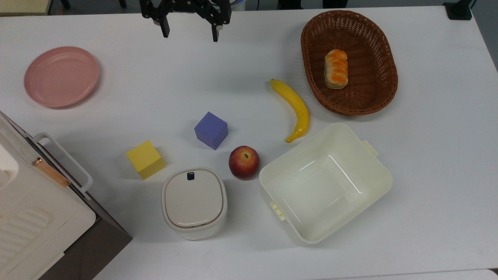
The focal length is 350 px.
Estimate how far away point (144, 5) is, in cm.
57.2
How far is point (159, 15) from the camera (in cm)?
58.7
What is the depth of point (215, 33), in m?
0.609
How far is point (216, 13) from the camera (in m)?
0.594
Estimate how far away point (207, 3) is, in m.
0.582
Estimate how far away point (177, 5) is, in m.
0.565
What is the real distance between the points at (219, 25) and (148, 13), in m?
0.120
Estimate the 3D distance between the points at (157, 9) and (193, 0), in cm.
8.4
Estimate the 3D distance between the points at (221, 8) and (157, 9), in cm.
12.0
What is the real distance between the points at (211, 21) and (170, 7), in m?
0.069
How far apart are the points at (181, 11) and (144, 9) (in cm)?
6.5
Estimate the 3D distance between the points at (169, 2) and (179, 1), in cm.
1.6
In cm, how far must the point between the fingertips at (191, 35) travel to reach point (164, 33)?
4.8
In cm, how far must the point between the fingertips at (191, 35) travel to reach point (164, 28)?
4.8
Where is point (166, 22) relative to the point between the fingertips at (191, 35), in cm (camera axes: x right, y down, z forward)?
-4.2, -1.9, -1.4
